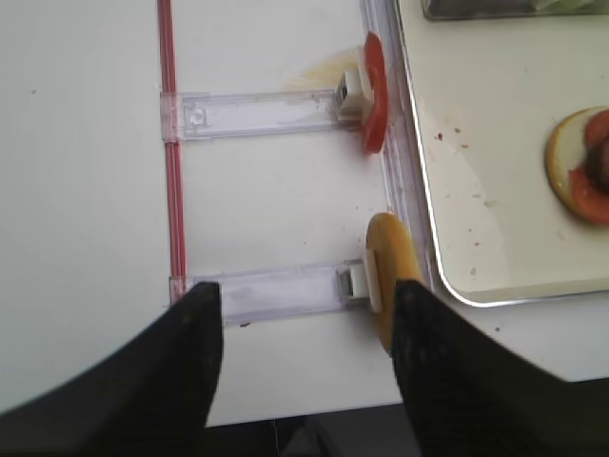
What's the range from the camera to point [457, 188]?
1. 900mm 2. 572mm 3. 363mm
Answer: 3.
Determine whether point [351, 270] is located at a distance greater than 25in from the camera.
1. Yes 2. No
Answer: 2.
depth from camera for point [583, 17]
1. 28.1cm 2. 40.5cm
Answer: 2.
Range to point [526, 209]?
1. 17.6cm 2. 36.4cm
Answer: 2.
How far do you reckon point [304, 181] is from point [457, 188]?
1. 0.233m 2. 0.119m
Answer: 2.
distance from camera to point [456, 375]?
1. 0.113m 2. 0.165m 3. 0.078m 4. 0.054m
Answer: 3.
